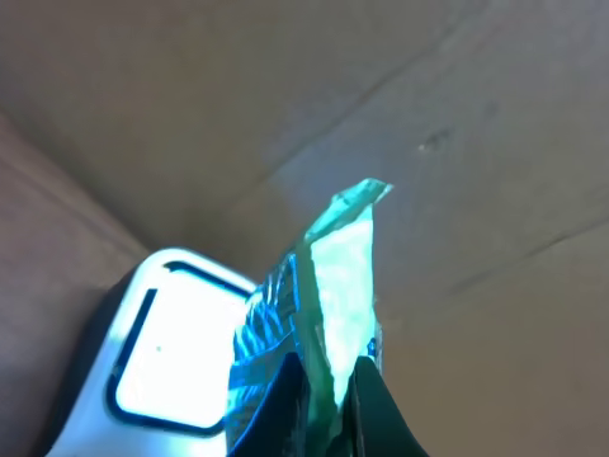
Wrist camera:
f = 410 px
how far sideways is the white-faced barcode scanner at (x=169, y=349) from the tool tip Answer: Left 3.6 inches.
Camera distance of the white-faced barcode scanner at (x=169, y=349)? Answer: 8.4 inches.
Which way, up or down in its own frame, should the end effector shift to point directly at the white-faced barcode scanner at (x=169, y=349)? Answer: Down.
